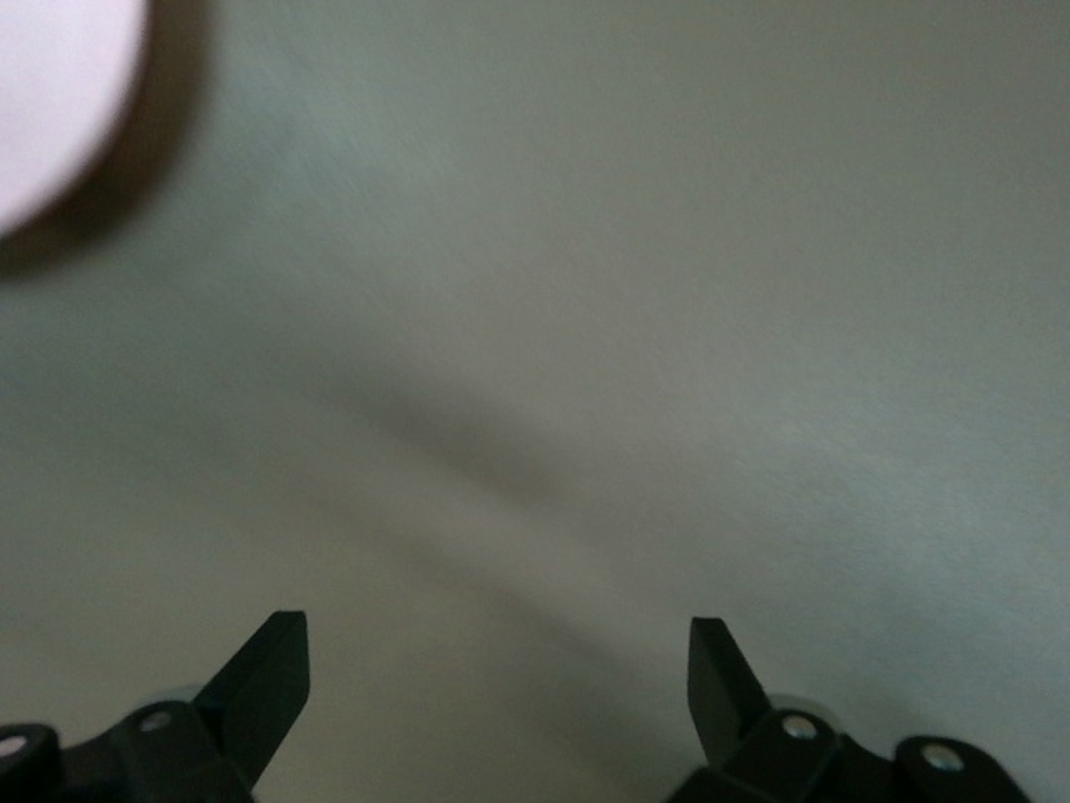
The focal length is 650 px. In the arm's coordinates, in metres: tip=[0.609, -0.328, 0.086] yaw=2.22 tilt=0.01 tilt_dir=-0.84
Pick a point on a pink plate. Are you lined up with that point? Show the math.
Pink plate: at (52, 99)
Where the gripper would land: (517, 545)
Gap right in the image ≈ -0.165 m
Gap up in the image ≈ 0.170 m
Image right, in the arm's axes = (cos(yaw), sin(yaw)) = (cos(2.22), sin(2.22)) = (-0.605, 0.797)
Image up, in the arm's axes = (-sin(yaw), cos(yaw)) = (-0.797, -0.605)
Move = gap right × image right + gap up × image up = -0.165 × (-0.605, 0.797) + 0.170 × (-0.797, -0.605) = (-0.036, -0.234) m
New position = tip + move = (0.609, -0.328) + (-0.036, -0.234) = (0.573, -0.562) m
Length of the move = √((-0.036)² + (-0.234)²) = 0.237 m
Lined up (within 0.02 m)? 0.237 ≥ 0.02, so no
